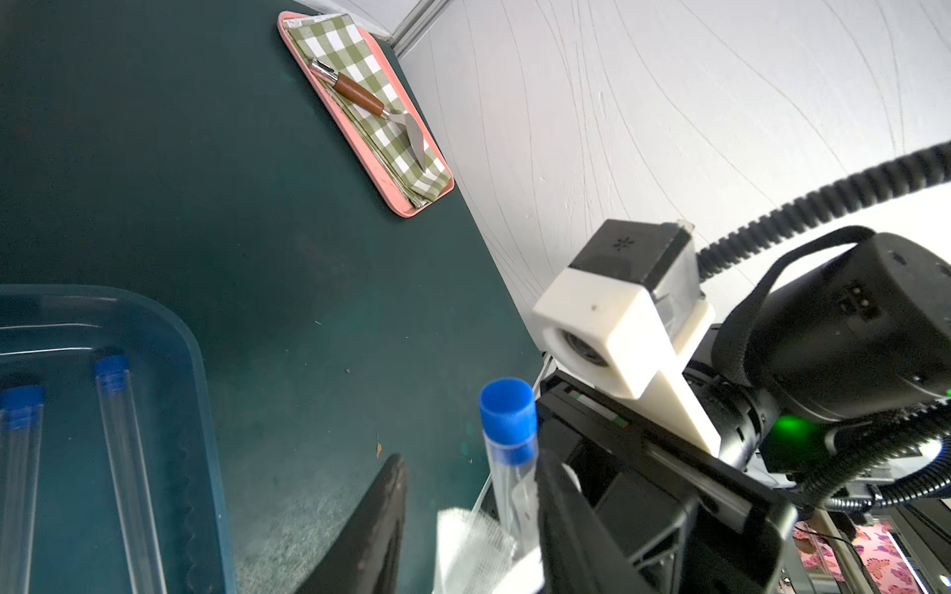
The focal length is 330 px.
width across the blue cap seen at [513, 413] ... 1.5 centimeters
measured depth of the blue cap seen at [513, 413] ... 8.6 centimeters
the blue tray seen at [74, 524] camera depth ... 19.1 centimeters
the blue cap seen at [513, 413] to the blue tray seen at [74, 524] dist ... 27.8 centimeters
